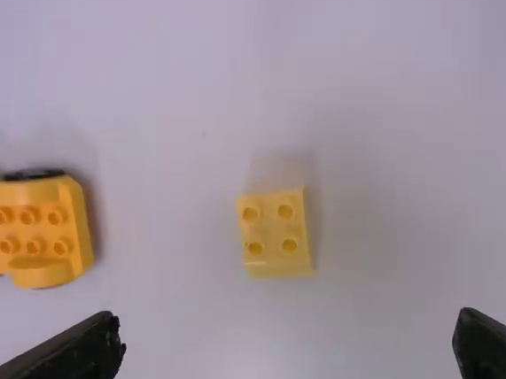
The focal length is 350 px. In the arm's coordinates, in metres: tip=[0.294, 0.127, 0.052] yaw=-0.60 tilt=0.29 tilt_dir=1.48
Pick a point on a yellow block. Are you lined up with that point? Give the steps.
Yellow block: pixel (276, 234)
Spot straight below the gripper: (308, 250)
Offset right in the picture ≈ -0.014 m
Offset up in the picture ≈ 0.008 m
Picture right, in the arm's axes = (cos(yaw), sin(yaw)) = (cos(-0.60), sin(-0.60)) = (0.825, -0.565)
Picture up, in the arm's axes = (-sin(yaw), cos(yaw)) = (0.565, 0.825)
Move = offset right × picture right + offset up × picture up = -0.014 × (0.825, -0.565) + 0.008 × (0.565, 0.825) = (-0.007, 0.015) m
Target = tip + move = (0.294, 0.127) + (-0.007, 0.015) = (0.287, 0.142) m
Distance to move = √((-0.007)² + 0.015²) = 0.017 m
Lined up (within 0.02 m)? 0.017 < 0.02, so yes
